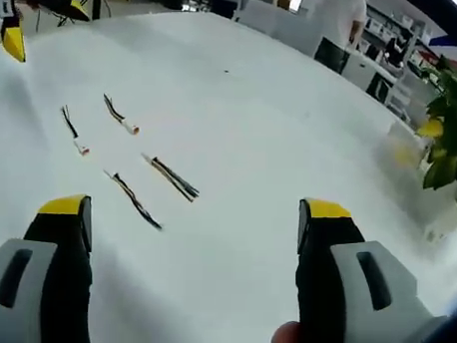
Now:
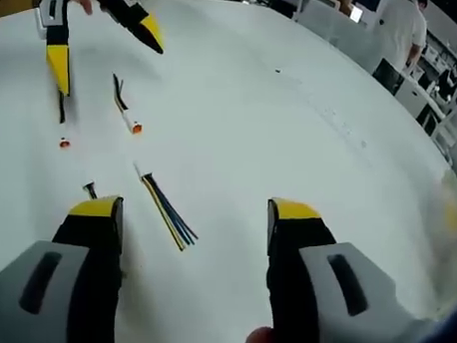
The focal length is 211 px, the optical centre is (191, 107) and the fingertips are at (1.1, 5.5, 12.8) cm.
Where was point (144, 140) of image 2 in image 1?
[145, 138]
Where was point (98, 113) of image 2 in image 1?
[101, 125]
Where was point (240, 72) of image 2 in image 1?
[200, 77]
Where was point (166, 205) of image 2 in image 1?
[173, 176]
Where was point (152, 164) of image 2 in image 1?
[157, 152]
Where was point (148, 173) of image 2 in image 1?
[154, 157]
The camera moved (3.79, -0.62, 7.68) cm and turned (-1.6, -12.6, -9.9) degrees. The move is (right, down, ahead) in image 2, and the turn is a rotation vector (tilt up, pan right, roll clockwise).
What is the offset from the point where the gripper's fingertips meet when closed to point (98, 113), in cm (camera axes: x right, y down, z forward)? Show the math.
Same point in image 1: (101, 125)
Lens distortion: small
Without the rotation = (101, 125) rotated by (1.6, 12.6, 9.9) degrees = (151, 107)
Shift in x = 151 − 98 = 53 px
Pixels from centre = 151 − 191 = -40 px
Depth = (focal length × move right − pixels from centre × move ahead) ÷ shift = (211 × 3.79 − (-40) × 7.68) ÷ 53 = (799.69 − (-307.2)) ÷ 53 = 1106.89 ÷ 53 = 20.9 cm
Right of the camera ≈ -9.9 cm
Down from the camera ≈ 0.6 cm
Offset = (right, down, depth) − fingertips = (-9.9, 0.6, 20.9) − (1.1, 5.5, 12.8) = (-11.0, -4.9, 8.1) cm
Between the fingers? no
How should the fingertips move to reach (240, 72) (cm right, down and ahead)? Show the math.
Same point in image 1: (200, 77)
Lens distortion: too large to triangulate
Estimated depth ≈ 33.9 cm
Right of the camera ≈ 8.2 cm
Down from the camera ≈ -5.8 cm
Offset = (right, down, depth) − fingertips = (8.2, -5.8, 33.9) − (1.1, 5.5, 12.8) = (7.1, -11.3, 21.1) cm
Between the fingers? no
